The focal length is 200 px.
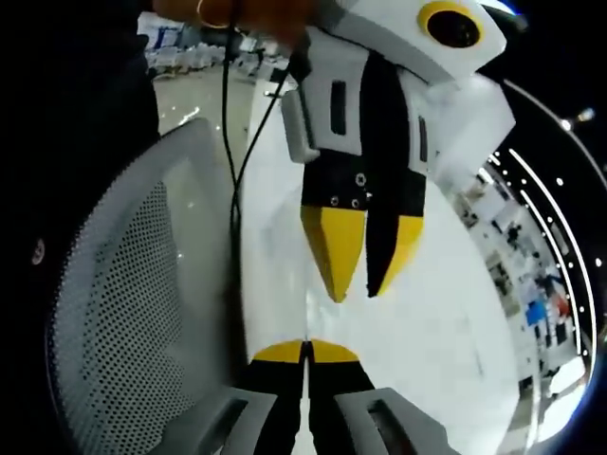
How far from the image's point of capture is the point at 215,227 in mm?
261

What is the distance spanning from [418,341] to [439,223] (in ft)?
1.918

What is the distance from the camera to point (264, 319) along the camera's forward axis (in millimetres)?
226

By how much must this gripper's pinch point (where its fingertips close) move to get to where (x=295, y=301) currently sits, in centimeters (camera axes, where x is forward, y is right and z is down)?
(13.0, -2.3, 2.1)

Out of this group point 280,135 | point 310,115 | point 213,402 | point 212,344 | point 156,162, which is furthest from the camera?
point 280,135

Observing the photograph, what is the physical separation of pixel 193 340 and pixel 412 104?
0.265m

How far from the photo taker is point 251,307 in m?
0.228

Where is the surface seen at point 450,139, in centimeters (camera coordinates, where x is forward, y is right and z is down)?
(176.4, 183.1, -130.6)

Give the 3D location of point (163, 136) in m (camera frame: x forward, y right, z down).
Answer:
(0.131, -0.129, -0.099)

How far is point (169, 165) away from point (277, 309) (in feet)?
0.678

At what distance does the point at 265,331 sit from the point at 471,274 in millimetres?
801

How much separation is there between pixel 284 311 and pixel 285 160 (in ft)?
1.169

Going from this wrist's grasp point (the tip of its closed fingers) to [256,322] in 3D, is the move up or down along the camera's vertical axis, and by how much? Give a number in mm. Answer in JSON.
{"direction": "down", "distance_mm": 37}

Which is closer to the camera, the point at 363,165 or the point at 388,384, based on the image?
the point at 363,165

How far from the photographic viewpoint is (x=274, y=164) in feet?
1.399

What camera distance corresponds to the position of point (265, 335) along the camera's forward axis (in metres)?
0.215

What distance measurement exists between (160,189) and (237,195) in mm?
178

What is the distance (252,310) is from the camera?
8.91 inches

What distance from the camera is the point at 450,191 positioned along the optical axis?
2.143m

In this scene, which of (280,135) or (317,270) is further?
(280,135)

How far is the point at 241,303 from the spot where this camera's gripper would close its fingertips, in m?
0.135

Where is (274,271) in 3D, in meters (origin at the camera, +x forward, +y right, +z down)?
(0.272, -0.041, 0.038)

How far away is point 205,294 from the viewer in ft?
0.699

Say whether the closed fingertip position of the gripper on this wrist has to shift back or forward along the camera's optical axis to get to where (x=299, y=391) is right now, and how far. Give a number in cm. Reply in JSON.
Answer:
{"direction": "back", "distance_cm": 6.8}

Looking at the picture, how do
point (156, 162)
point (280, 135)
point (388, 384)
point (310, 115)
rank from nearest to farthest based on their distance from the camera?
point (310, 115) → point (156, 162) → point (388, 384) → point (280, 135)

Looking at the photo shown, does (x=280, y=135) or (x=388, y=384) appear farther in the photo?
(x=280, y=135)

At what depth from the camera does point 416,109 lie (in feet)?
0.250
